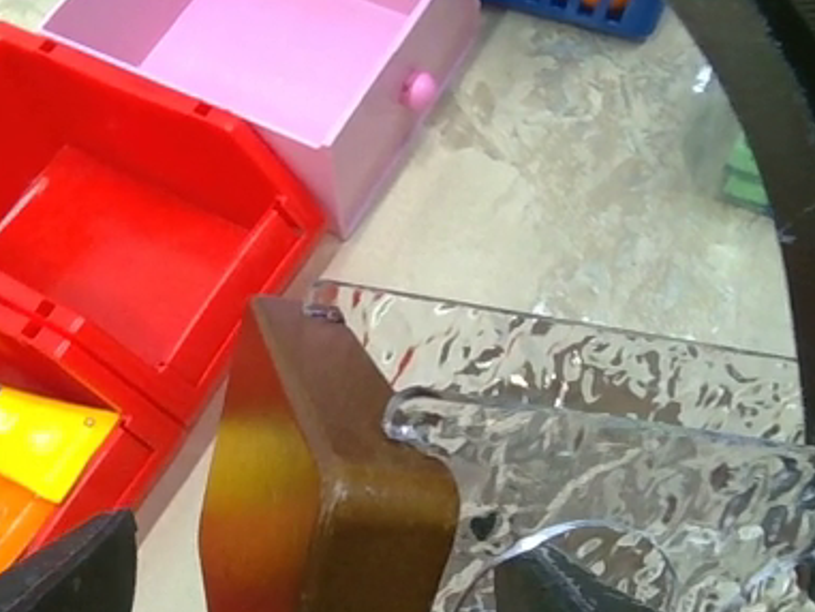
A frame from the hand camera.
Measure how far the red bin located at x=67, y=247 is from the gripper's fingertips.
The red bin located at x=67, y=247 is 0.337 meters away.
